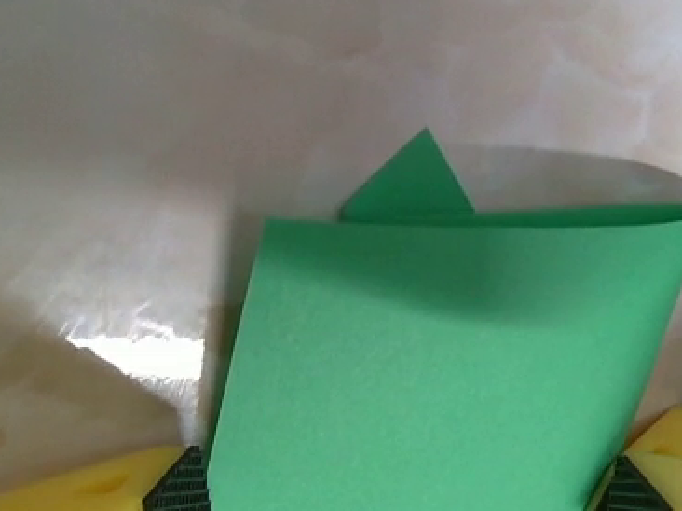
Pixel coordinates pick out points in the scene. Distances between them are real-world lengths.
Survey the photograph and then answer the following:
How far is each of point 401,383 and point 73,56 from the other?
62 mm

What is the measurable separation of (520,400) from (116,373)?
0.216 ft

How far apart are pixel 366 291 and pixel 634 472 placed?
0.128ft

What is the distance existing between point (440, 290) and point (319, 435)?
0.026 meters

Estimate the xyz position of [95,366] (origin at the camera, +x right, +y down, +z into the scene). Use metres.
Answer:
(-0.028, 0.012, 0.086)

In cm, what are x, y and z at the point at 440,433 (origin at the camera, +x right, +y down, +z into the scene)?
(1.6, 2.8, 11.5)

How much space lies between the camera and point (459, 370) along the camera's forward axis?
4.34 inches

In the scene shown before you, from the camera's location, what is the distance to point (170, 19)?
72 mm

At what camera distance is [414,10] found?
0.280 ft

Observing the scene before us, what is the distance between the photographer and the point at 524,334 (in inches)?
4.48

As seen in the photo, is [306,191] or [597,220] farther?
[597,220]

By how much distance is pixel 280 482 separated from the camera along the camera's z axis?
10.5 centimetres

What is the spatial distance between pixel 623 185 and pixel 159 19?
0.269 feet

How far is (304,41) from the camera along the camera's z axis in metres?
0.080

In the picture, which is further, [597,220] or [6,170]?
[597,220]

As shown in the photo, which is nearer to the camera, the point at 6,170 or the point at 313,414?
the point at 6,170

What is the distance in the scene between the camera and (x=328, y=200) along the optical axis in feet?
0.300

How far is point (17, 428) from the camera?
8.5cm

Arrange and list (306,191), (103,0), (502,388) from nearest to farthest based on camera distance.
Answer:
(103,0), (306,191), (502,388)

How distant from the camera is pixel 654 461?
0.084 metres

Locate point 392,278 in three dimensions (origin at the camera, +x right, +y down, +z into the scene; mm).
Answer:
(7, 3, 96)

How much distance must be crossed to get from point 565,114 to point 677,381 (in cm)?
8.7

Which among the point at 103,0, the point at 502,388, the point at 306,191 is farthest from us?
the point at 502,388
